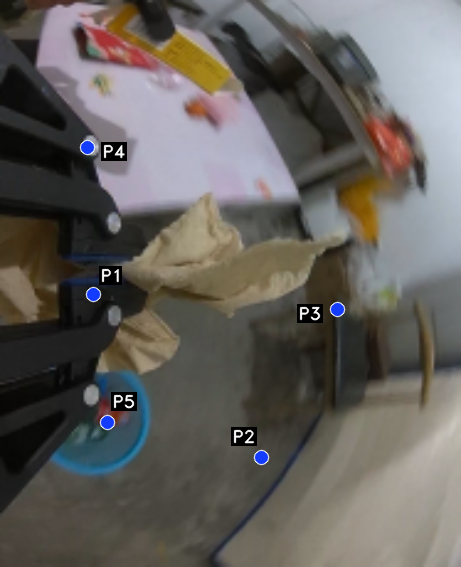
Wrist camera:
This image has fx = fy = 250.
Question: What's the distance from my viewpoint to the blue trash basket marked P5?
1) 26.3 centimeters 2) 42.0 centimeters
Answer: 2

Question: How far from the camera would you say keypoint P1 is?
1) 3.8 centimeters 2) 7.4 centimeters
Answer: 2

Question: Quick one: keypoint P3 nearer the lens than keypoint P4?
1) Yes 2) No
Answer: 2

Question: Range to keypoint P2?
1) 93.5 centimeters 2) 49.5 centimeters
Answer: 1

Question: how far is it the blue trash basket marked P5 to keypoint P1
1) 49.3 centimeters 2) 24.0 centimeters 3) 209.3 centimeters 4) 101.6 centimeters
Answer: 1

